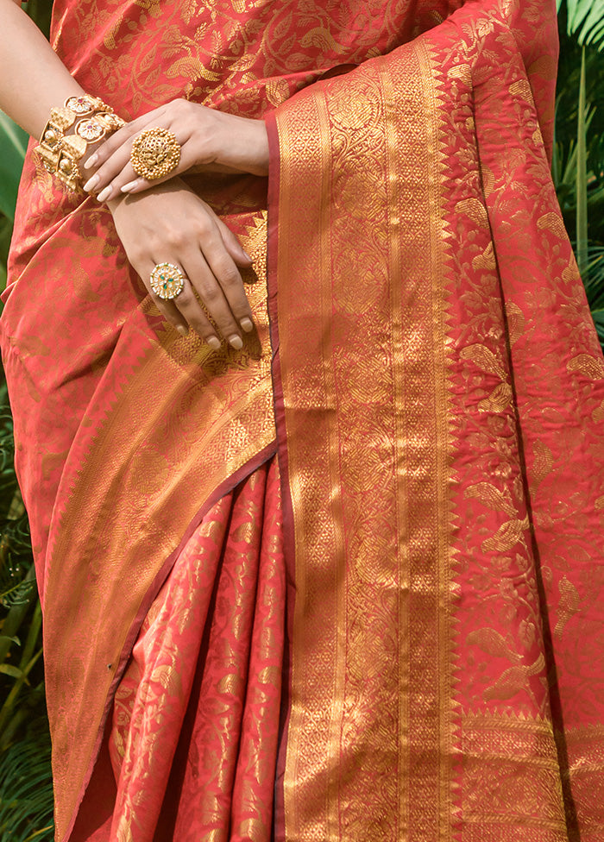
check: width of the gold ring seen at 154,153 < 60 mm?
yes
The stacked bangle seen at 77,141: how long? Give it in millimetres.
From one end to the other, the stacked bangle seen at 77,141 is roughly 73 mm.
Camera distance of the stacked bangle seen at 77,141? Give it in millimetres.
The stacked bangle seen at 77,141 sits 929 mm from the camera.
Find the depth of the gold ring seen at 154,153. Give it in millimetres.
The gold ring seen at 154,153 appears at a camera distance of 906 mm.
